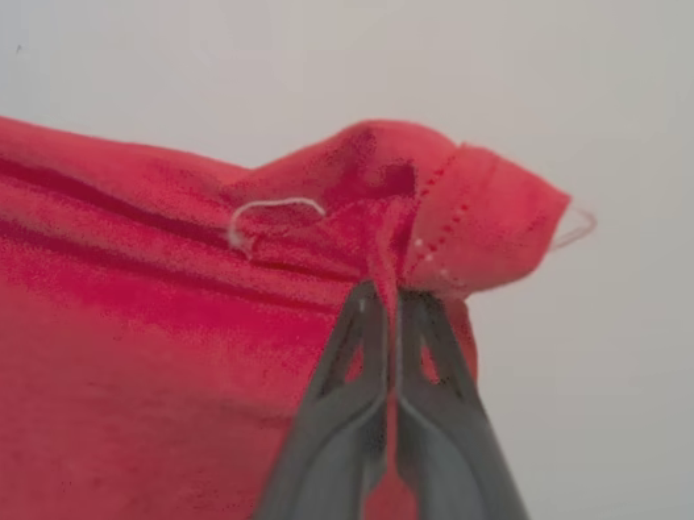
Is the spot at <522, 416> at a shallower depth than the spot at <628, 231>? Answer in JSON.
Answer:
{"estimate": false}
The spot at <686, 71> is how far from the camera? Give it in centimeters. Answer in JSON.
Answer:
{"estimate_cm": 33.5}
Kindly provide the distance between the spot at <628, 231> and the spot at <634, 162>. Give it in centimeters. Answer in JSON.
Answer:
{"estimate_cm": 4.3}
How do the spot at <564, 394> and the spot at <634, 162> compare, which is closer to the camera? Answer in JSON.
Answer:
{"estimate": "spot at <634, 162>"}
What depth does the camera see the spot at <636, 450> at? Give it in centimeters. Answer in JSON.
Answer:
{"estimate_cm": 44.0}
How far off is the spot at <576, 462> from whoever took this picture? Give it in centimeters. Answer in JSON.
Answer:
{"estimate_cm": 46.8}
